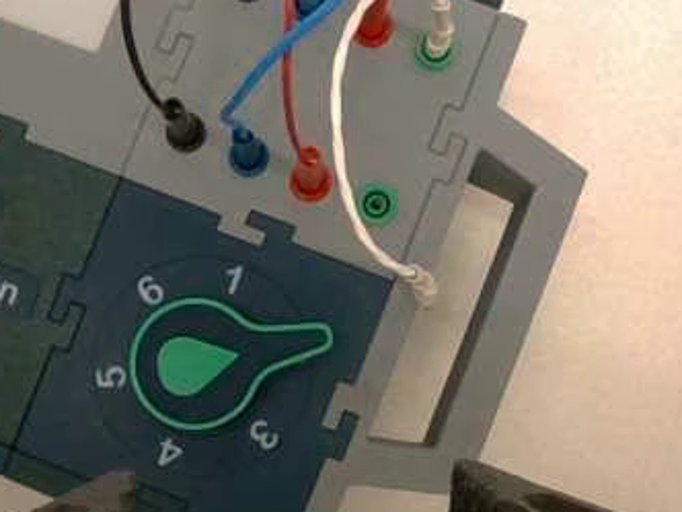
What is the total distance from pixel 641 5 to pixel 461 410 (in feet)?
0.723

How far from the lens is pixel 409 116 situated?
1.010 feet

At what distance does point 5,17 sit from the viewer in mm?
307

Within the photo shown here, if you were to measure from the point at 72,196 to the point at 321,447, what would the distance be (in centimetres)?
12.2

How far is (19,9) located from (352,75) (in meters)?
0.120

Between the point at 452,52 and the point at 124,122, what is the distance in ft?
0.378

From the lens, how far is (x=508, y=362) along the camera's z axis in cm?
29.6

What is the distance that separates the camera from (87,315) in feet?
0.960

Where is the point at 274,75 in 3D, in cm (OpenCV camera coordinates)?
(-2.4, -6.2, 30.8)

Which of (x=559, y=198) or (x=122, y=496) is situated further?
(x=559, y=198)

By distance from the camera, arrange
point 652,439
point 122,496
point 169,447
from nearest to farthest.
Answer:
point 122,496 → point 169,447 → point 652,439

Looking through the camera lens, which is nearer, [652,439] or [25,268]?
[25,268]

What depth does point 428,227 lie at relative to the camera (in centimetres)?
30.3

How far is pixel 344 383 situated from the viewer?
293mm

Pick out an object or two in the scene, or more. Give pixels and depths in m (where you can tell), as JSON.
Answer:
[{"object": "white wire", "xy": [337, 99]}, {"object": "green knob", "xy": [202, 367], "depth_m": 0.271}, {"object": "empty green socket", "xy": [376, 206], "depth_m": 0.301}]

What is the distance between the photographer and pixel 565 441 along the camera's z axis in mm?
378

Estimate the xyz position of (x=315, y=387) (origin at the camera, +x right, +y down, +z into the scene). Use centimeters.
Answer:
(-0.9, 4.4, 29.2)

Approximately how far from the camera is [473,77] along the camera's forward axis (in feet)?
1.019
